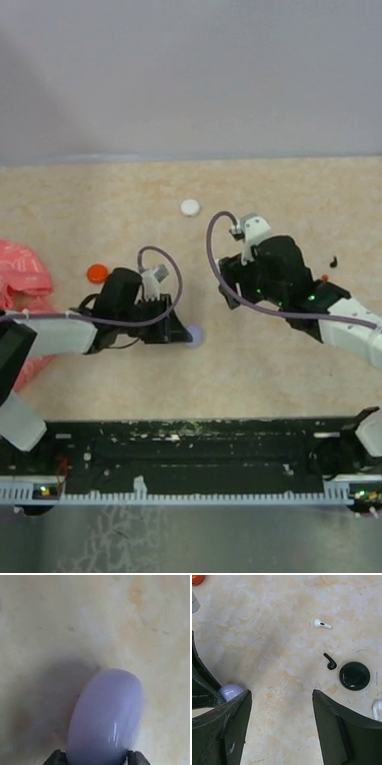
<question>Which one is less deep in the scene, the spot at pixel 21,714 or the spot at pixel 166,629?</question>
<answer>spot at pixel 21,714</answer>
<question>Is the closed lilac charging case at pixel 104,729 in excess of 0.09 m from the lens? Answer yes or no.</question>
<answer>Yes</answer>
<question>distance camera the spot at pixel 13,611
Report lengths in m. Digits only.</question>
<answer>0.135</answer>
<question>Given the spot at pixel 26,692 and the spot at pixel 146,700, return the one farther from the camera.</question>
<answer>spot at pixel 146,700</answer>
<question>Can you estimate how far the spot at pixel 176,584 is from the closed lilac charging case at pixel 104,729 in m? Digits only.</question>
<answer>0.099</answer>
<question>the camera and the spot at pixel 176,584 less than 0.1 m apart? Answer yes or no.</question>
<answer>No</answer>
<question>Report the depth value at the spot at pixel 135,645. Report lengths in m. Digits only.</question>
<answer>0.180</answer>
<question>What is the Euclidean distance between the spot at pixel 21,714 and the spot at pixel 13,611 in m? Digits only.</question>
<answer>0.038</answer>
